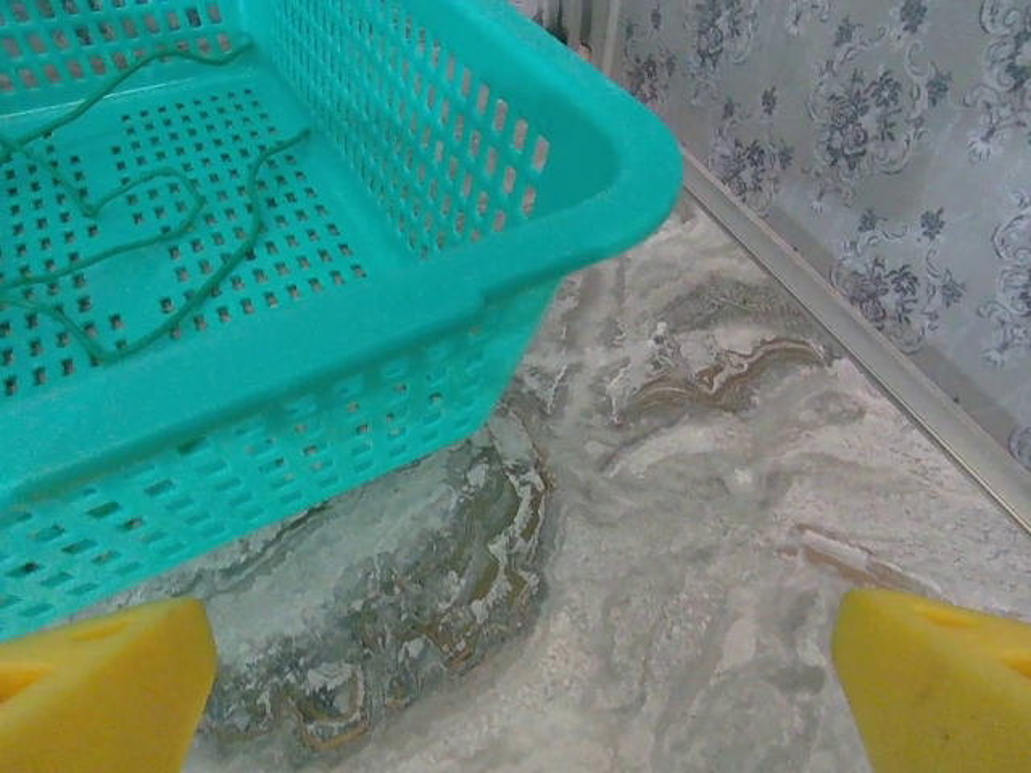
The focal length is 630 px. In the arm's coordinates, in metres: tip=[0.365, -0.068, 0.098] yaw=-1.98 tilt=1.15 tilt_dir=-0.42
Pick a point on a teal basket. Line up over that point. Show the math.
Teal basket: pixel (284, 261)
Spot straight below the gripper: (517, 745)
Offset right in the image ~ -0.094 m
Offset up in the image ~ 0.175 m
Image right, in the arm's axes = (cos(yaw), sin(yaw)) = (cos(-1.98), sin(-1.98)) = (-0.398, -0.917)
Image up, in the arm's axes = (-sin(yaw), cos(yaw)) = (0.917, -0.398)
Move = offset right * image right + offset up * image up = -0.094 * (-0.398, -0.917) + 0.175 * (0.917, -0.398) = (0.198, 0.017) m
Target = tip + move = (0.365, -0.068) + (0.198, 0.017) = (0.563, -0.051) m
Length of the move = sqrt(0.198**2 + 0.017**2) = 0.199 m
Lined up before moving (within 0.02 m)? 0.199 >= 0.02, so no
